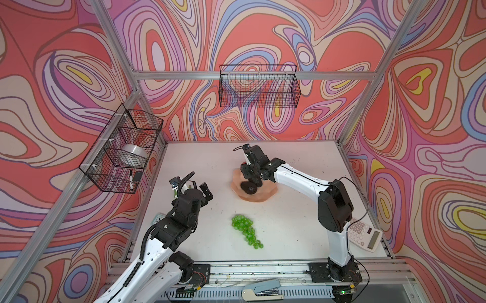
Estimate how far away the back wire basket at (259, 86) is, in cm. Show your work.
True size ≈ 23.3 cm
Opposite edges: (259, 64), (259, 107)
Size in the image = 107 - 64 = 43 px
Focal length ≈ 190 px
Distance from the camera = focal length * true size / size in the image = 190 * 23.3 / 43 = 103.0 cm
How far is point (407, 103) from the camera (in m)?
0.763
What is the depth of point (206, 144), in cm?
124.8
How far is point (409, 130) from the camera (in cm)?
75.1
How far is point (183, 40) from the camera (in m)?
0.826
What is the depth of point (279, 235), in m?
0.858
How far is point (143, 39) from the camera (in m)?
0.809
